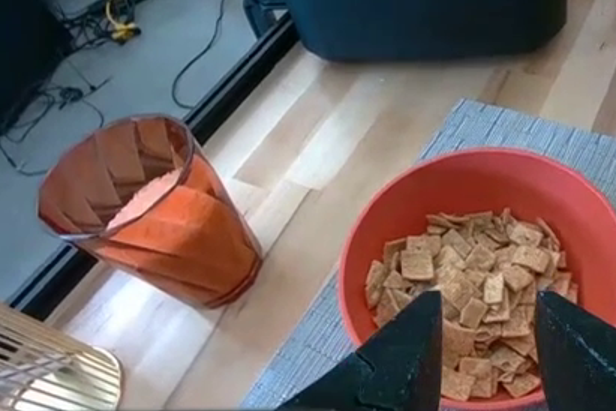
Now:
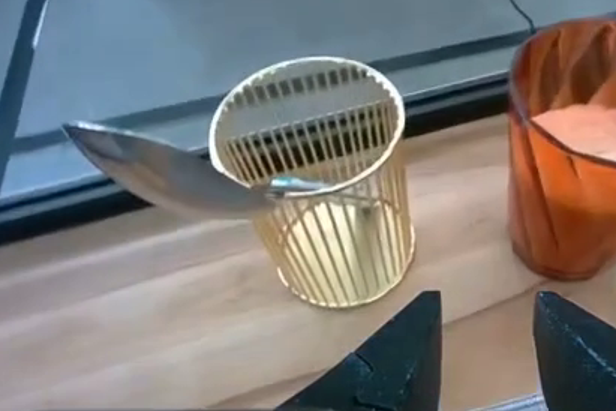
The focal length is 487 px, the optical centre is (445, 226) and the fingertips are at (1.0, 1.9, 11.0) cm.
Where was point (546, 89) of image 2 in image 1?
[104, 207]
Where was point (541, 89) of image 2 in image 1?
[98, 211]
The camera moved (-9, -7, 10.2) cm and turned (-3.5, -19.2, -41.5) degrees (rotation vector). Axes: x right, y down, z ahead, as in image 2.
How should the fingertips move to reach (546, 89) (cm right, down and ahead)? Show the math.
Match in image 1: (104, 207)
Lens distortion: small
With the camera's turn undone = (104, 207) rotated by (3.5, 19.2, 41.5) degrees = (384, 41)
Shift in x = 384 − 546 = -162 px
Pixels from centre = 384 − 445 = -61 px
Depth = (focal length × move right − pixels from centre × move ahead) ÷ shift = (487 × (-9) − (-61) × 10.2) ÷ (-162) = (-4383 − (-622.2)) ÷ (-162) = -3760.8 ÷ (-162) = 23.2 cm
Right of the camera = (x − centre x) × depth ÷ focal length = (546 − 445) × 23.2 ÷ 487 = 4.8 cm
Down from the camera = (y − centre y) × depth ÷ focal length = (89 − 226) × 23.2 ÷ 487 = -6.5 cm
From the fingertips = (right, down, depth) − fingertips = (4.8, -6.5, 23.2) − (1.0, 1.9, 11.0) = (3.8, -8.4, 12.2) cm
Would the fingertips close on that exact spot? no
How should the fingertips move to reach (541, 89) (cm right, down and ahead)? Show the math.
Match in image 1: (98, 211)
Lens distortion: small
With the camera's turn undone = (98, 211) rotated by (3.5, 19.2, 41.5) degrees = (378, 41)
Shift in x = 378 − 541 = -163 px
Pixels from centre = 378 − 445 = -67 px
Depth = (focal length × move right − pixels from centre × move ahead) ÷ shift = (487 × (-9) − (-67) × 10.2) ÷ (-163) = (-4383 − (-683.4)) ÷ (-163) = -3699.6 ÷ (-163) = 22.7 cm
Right of the camera = (x − centre x) × depth ÷ focal length = (541 − 445) × 22.7 ÷ 487 = 4.5 cm
Down from the camera = (y − centre y) × depth ÷ focal length = (89 − 226) × 22.7 ÷ 487 = -6.4 cm
From the fingertips = (right, down, depth) − fingertips = (4.5, -6.4, 22.7) − (1.0, 1.9, 11.0) = (3.5, -8.3, 11.7) cm
Would the fingertips close on that exact spot? no
